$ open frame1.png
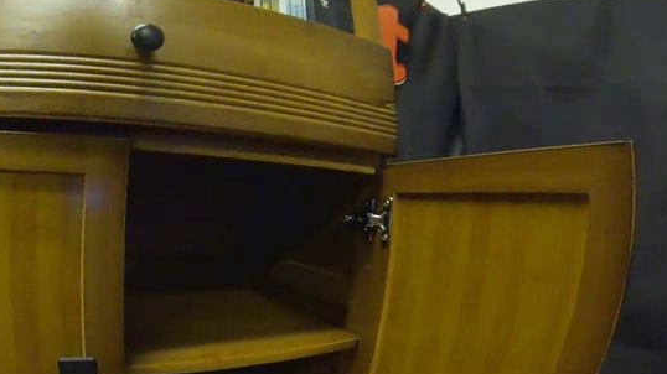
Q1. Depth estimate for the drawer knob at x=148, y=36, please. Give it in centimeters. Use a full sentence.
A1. In this image, the depth of the drawer knob at x=148, y=36 is roughly 26.0 centimetres.

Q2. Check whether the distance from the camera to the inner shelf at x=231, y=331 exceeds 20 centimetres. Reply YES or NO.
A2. YES

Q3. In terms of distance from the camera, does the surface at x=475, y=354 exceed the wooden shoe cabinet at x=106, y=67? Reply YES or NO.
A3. YES

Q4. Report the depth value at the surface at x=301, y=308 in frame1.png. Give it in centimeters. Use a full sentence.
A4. The surface at x=301, y=308 in frame1.png has a depth from the camera of 50.5 centimetres.

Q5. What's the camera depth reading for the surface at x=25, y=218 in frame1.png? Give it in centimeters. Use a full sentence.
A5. The surface at x=25, y=218 in frame1.png appears at a camera distance of 21.9 centimetres.

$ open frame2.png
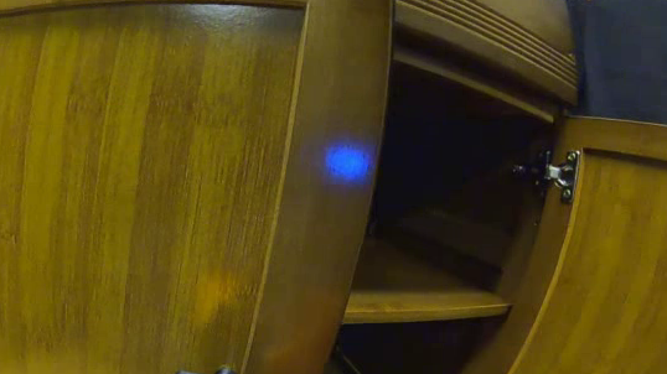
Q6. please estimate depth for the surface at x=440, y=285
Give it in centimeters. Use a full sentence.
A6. The surface at x=440, y=285 has a depth from the camera of 39.2 centimetres.

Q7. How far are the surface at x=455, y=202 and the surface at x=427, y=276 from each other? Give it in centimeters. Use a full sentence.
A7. The Euclidean distance from the surface at x=455, y=202 to the surface at x=427, y=276 measures 12.6 centimetres.

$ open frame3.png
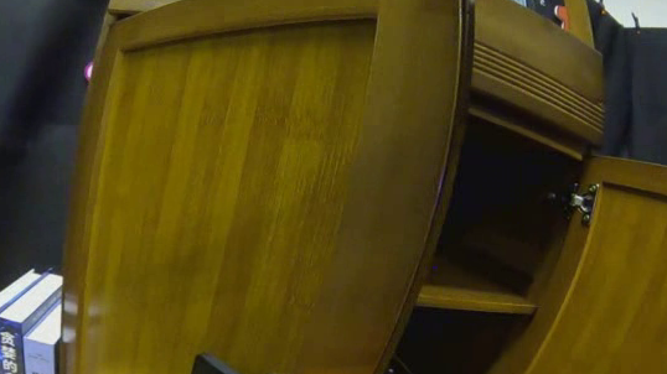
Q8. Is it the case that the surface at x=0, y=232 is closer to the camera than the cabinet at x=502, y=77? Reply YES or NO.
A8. NO

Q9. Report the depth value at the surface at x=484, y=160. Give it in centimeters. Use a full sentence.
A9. The camera's distance to the surface at x=484, y=160 comes out to 63.0 centimetres.

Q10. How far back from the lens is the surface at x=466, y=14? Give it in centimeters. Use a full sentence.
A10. In this image, the depth of the surface at x=466, y=14 is roughly 11.4 centimetres.

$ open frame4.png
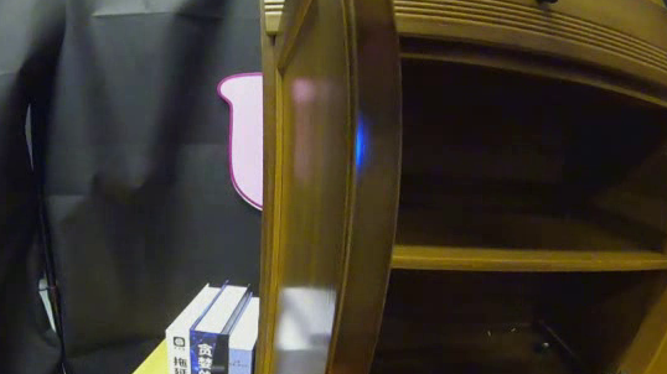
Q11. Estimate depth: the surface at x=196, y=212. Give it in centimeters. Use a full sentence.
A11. The photo places the surface at x=196, y=212 at a depth of 69.4 centimetres.

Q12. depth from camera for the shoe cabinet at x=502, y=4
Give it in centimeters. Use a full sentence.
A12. From the viewpoint of this photo, the shoe cabinet at x=502, y=4 is 33.1 centimetres away.

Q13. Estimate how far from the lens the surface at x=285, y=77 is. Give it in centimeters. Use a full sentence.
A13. The surface at x=285, y=77 sits 31.6 centimetres from the camera.

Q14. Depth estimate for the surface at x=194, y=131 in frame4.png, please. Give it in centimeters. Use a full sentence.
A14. The distance between the lens and the surface at x=194, y=131 in frame4.png is 68.2 centimetres.

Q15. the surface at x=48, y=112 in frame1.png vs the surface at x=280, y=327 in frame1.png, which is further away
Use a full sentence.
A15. Of the two, the surface at x=48, y=112 in frame1.png and the surface at x=280, y=327 in frame1.png, the farther is the surface at x=280, y=327 in frame1.png.

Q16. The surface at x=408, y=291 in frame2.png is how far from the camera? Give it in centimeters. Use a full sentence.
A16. The depth of the surface at x=408, y=291 in frame2.png is 35.4 centimetres.

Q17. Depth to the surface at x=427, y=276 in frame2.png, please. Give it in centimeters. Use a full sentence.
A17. The surface at x=427, y=276 in frame2.png appears at a camera distance of 41.8 centimetres.

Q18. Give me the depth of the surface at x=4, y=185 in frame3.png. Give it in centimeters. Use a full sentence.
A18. Measured from the camera, the surface at x=4, y=185 in frame3.png is 48.9 centimetres away.

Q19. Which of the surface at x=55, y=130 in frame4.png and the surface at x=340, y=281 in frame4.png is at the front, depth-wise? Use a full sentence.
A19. Between the surface at x=55, y=130 in frame4.png and the surface at x=340, y=281 in frame4.png, the one that comes first in depth is the surface at x=340, y=281 in frame4.png.

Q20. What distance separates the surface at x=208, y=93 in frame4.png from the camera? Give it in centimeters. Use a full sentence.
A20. By my estimate, the surface at x=208, y=93 in frame4.png is 68.3 centimetres from the camera.

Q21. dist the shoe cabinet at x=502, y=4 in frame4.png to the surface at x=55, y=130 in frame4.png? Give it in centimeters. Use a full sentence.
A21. The direct distance between the shoe cabinet at x=502, y=4 in frame4.png and the surface at x=55, y=130 in frame4.png works out to 65.1 centimetres.

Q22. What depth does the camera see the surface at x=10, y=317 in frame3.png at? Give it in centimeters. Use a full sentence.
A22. From where the picture was taken, the surface at x=10, y=317 in frame3.png is about 27.3 centimetres away.

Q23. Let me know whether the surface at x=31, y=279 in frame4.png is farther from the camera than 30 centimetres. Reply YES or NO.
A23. YES

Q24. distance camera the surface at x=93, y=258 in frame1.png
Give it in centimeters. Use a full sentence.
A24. The distance from the camera to the surface at x=93, y=258 in frame1.png is 25.3 centimetres.

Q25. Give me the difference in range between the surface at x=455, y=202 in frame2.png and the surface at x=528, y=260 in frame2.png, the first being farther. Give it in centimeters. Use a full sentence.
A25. Relative to the surface at x=528, y=260 in frame2.png, the surface at x=455, y=202 in frame2.png is further back by 12.6 centimetres.

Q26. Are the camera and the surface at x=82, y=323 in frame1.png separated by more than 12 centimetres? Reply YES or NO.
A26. YES

